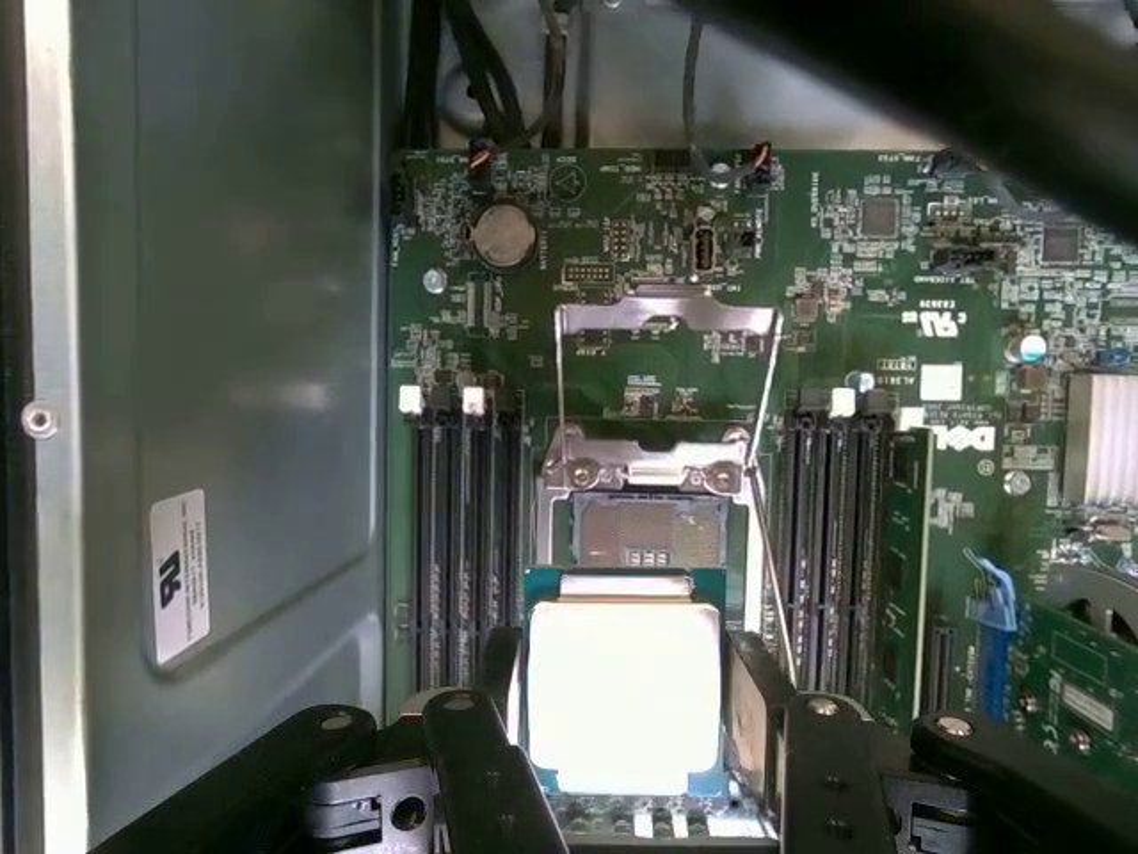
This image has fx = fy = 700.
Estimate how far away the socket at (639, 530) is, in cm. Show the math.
Physical span ≈ 5.1 cm
Edges: (573, 529), (726, 532)
Span in the image = √((726 − 573)² + (532 − 529)²) = 153 px
Depth = focal length × physical span / span in the image = 700 × 5.1 / 153 = 23.3 cm
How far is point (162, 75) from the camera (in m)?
0.111
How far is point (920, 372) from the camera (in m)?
0.231
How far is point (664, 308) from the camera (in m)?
0.215
